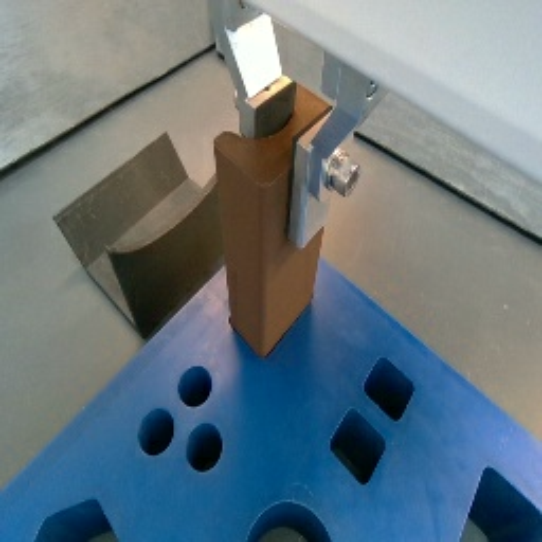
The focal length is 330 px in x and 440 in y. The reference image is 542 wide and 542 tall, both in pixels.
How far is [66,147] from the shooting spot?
1.209ft

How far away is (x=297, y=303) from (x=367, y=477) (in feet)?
0.282

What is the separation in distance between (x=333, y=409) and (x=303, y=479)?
0.032 m

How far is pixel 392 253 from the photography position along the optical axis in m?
0.300

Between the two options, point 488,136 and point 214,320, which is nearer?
point 488,136

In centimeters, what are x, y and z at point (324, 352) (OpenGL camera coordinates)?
(3.5, -3.5, -19.5)

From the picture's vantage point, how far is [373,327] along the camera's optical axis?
204 millimetres

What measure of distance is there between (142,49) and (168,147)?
0.175 m

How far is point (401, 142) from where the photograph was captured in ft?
1.175

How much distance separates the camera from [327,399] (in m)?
0.181

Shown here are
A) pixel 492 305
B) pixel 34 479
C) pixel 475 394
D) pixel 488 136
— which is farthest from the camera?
pixel 492 305

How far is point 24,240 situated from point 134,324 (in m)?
0.136

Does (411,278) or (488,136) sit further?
(411,278)

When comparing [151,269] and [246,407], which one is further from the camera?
[151,269]

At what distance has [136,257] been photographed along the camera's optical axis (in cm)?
21.2

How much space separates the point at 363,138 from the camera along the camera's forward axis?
1.246ft

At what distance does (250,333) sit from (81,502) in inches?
3.99

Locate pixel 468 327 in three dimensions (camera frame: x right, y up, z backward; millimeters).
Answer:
(164, -32, -263)

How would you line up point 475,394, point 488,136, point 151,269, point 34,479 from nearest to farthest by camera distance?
1. point 488,136
2. point 34,479
3. point 475,394
4. point 151,269

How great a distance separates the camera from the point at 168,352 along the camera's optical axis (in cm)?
19.3

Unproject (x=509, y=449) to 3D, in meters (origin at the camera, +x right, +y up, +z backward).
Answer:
(0.126, -0.068, -0.169)

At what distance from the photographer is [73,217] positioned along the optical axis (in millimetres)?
269

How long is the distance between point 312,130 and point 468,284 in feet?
0.758
